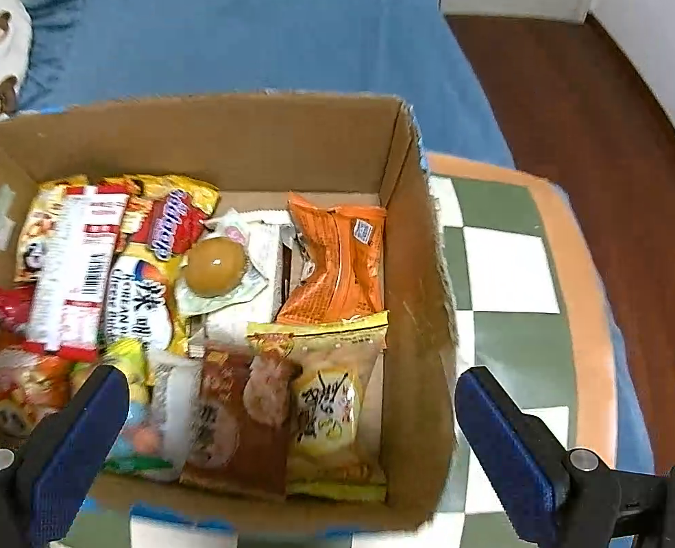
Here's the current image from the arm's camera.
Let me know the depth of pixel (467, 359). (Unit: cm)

30.5 cm

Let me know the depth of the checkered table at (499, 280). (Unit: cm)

33.3 cm

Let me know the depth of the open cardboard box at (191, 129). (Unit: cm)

28.9 cm

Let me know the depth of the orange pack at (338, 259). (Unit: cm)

29.4 cm

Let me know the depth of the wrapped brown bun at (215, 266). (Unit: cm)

27.7 cm

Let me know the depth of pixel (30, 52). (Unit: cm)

99.4 cm

